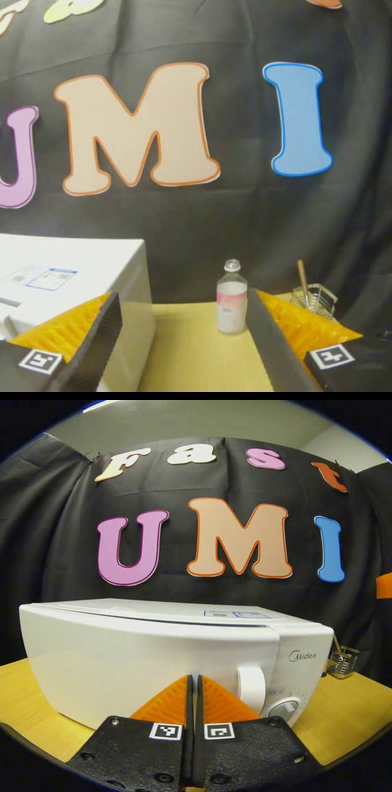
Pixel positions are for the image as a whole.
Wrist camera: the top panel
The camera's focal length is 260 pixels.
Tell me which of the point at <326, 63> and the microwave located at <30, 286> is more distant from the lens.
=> point at <326, 63>
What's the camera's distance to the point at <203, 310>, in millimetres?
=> 529
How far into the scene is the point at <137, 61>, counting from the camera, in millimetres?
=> 494
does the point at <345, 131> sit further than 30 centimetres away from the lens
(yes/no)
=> Yes.
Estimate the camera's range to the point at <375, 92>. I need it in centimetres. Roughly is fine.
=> 49
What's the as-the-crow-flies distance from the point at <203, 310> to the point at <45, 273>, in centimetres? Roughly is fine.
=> 38
